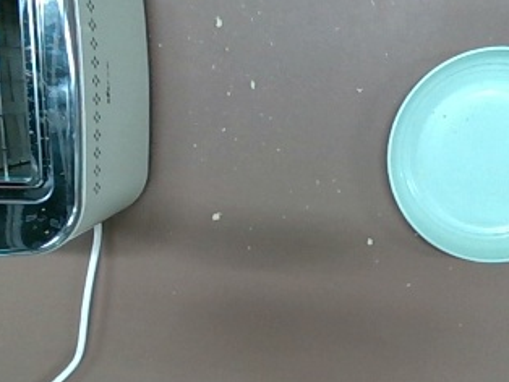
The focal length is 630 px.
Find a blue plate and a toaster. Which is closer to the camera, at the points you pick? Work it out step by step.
Blue plate: at (498, 143), depth ≈ 58.0 cm
Toaster: at (39, 0), depth ≈ 40.9 cm
Comparison: 40.9 < 58.0
Closer to the camera: toaster
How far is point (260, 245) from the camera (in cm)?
61.5
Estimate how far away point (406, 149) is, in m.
0.58
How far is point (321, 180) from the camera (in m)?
0.60
